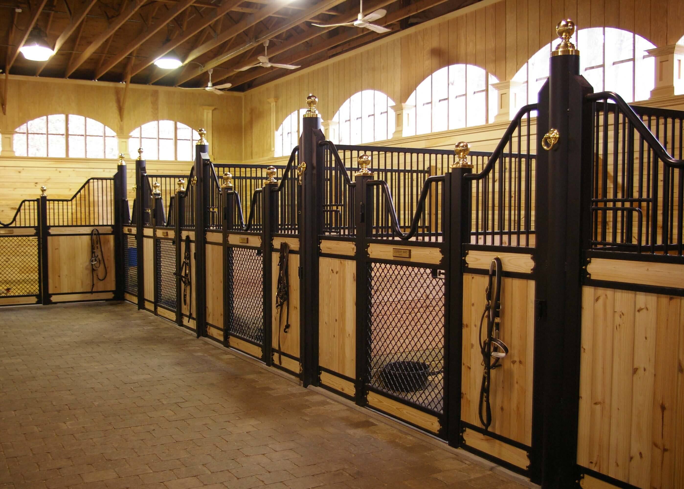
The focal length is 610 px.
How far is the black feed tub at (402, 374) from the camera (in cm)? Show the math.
Edges: (380, 375), (427, 377)
True span ~ 32.6 cm
Span in the image = sqrt((427 - 380)**2 + (377 - 375)**2) = 47 px
Depth = focal length * true span / span in the image = 610 * 32.6 / 47 = 423.1 cm
